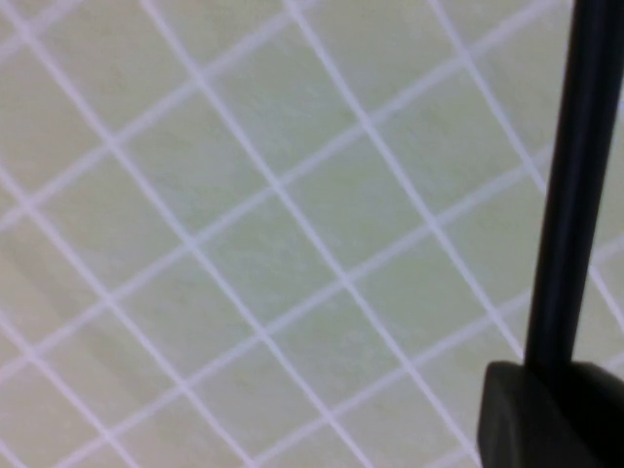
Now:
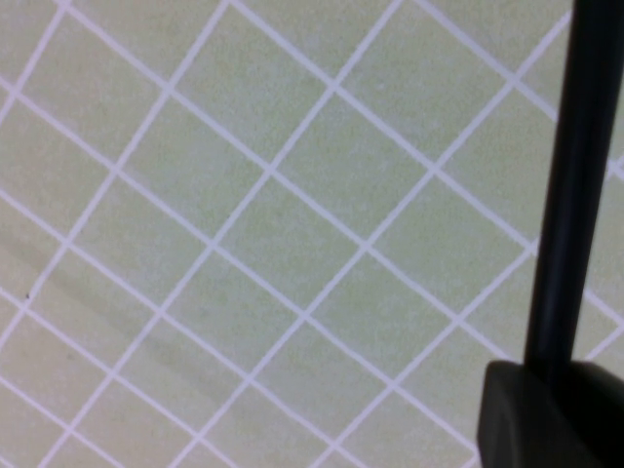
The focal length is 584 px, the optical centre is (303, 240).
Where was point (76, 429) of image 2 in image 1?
out of view
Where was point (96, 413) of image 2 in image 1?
out of view
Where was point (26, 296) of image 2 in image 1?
out of view
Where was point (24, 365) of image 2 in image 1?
out of view
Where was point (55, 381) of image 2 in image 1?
out of view
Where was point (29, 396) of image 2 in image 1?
out of view
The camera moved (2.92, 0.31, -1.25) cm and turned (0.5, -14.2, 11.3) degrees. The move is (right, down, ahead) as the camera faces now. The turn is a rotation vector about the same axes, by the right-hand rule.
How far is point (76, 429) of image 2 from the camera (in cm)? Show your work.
In image 1: out of view, so can't triangulate
Depth ~ 27.8 cm
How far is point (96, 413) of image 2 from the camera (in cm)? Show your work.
In image 1: out of view, so can't triangulate
Depth ~ 27.4 cm
